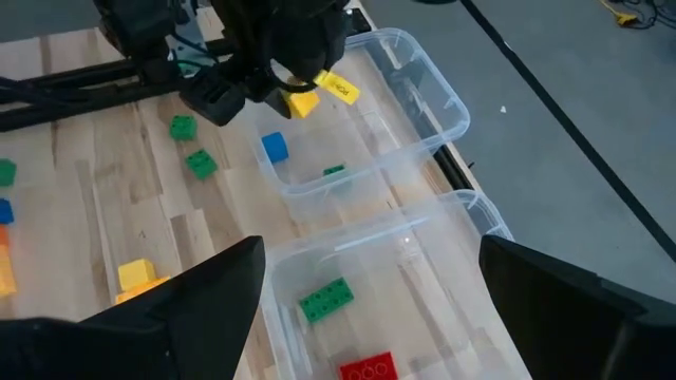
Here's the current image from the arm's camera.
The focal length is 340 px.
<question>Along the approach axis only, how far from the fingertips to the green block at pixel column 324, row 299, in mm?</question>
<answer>262mm</answer>
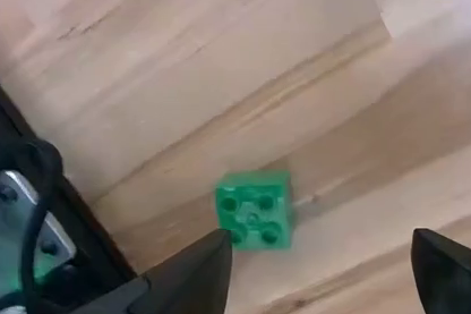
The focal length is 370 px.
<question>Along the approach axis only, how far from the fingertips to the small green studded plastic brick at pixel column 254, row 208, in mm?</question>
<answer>52mm</answer>
